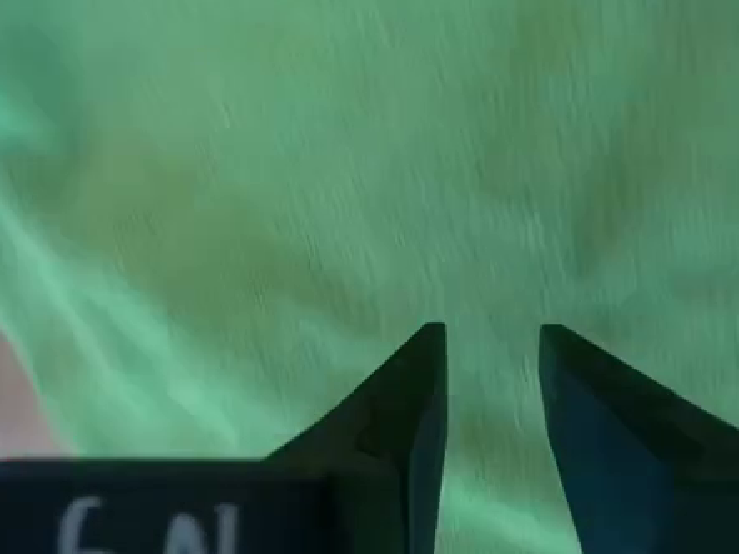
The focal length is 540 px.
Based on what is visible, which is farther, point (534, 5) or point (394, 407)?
point (534, 5)

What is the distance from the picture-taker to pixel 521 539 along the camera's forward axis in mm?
136

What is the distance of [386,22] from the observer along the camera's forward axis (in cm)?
11.1

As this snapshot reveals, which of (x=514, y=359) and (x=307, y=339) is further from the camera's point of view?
(x=307, y=339)

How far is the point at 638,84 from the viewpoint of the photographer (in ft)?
0.307

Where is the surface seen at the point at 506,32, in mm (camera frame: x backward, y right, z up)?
(-101, 26, 47)

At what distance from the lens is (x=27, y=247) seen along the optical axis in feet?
0.598

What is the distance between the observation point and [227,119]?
0.135 meters

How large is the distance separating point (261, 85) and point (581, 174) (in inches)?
2.97

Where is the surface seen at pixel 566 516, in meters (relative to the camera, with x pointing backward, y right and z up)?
(-0.128, 0.048, -0.058)

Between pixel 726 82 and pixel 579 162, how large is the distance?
2.8 centimetres

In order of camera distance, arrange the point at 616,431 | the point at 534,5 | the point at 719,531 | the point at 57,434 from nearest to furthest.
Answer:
the point at 719,531 → the point at 616,431 → the point at 534,5 → the point at 57,434

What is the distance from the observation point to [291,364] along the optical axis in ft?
0.494

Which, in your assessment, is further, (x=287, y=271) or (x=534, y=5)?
(x=287, y=271)

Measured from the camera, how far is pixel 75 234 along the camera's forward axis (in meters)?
0.171

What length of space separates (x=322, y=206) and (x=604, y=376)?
76mm

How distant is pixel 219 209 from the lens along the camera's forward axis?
14.5cm

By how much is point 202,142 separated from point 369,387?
0.294 feet

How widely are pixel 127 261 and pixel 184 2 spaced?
0.242 ft

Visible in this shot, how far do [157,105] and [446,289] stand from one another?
0.286 feet

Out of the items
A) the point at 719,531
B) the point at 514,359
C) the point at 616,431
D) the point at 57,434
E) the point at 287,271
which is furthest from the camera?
the point at 57,434

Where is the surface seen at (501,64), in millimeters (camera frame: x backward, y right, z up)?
(-103, 26, 42)

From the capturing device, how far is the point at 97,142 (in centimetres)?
15.6
